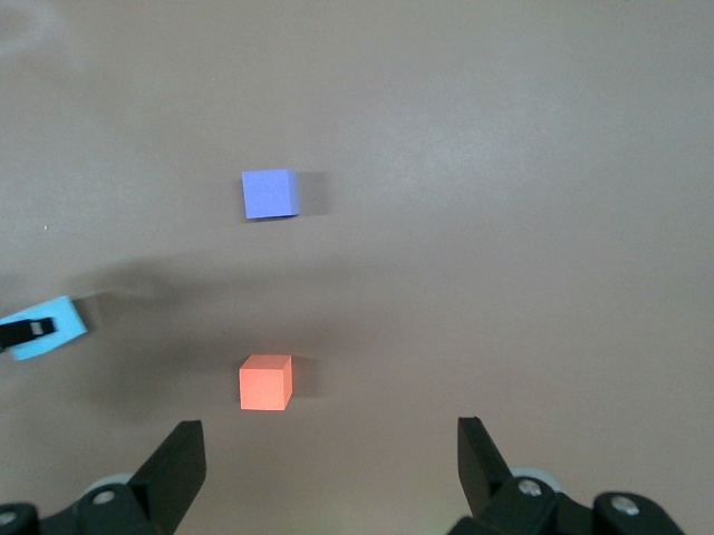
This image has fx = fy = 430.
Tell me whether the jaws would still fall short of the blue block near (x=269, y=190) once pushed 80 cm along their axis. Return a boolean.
false
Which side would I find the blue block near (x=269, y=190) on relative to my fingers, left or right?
left
